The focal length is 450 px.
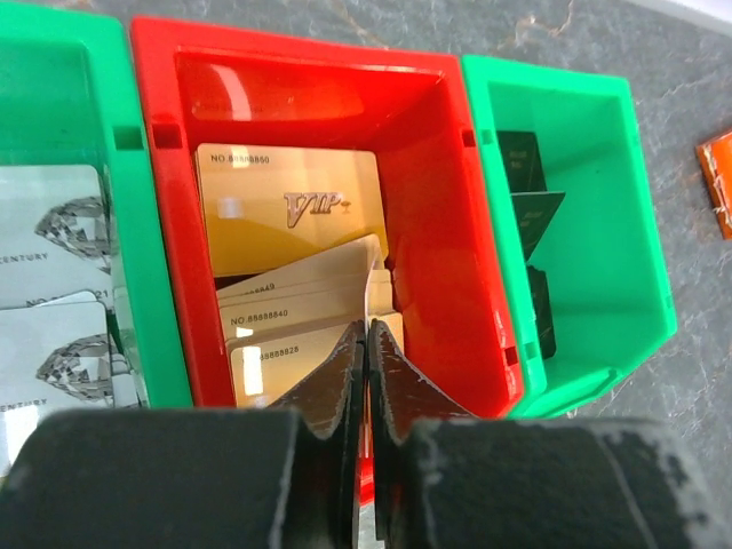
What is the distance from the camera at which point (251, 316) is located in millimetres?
187

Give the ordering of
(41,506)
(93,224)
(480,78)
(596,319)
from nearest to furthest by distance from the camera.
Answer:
(41,506) → (93,224) → (480,78) → (596,319)

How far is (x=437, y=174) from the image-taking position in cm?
18.8

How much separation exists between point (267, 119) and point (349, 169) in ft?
0.161

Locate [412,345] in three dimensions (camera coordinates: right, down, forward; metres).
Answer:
(0.020, 0.035, 0.223)

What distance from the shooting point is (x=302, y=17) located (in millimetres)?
238

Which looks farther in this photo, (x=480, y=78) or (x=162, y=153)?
(x=480, y=78)

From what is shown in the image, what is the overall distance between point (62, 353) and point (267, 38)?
0.128m

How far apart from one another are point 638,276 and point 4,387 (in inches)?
11.29

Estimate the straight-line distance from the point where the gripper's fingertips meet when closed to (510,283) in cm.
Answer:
6.6

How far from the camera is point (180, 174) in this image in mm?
122

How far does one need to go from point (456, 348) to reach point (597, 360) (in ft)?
0.409

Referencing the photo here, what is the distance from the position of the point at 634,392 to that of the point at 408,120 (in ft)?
0.941

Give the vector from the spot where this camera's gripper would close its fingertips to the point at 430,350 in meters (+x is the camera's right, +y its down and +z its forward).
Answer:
(0.029, 0.016, 0.062)

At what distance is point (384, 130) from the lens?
209mm

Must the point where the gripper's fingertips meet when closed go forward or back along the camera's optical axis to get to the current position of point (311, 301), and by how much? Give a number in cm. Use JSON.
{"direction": "forward", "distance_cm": 5.1}

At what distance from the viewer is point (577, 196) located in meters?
0.265

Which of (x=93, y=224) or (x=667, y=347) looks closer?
(x=93, y=224)

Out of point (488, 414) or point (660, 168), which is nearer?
point (488, 414)

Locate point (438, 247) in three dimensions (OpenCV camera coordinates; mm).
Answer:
(29, -12, 195)

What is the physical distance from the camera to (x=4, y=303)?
150 mm

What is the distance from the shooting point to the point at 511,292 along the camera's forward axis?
0.586 ft

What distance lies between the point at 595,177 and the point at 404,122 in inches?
5.01

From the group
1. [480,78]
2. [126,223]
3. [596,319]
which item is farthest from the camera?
[596,319]

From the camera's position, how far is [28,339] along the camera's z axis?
151mm

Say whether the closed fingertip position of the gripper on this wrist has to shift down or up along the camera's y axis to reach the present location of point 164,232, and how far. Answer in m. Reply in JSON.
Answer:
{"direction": "up", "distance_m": 0.031}

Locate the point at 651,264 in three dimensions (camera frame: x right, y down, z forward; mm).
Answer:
(149, -6, 238)
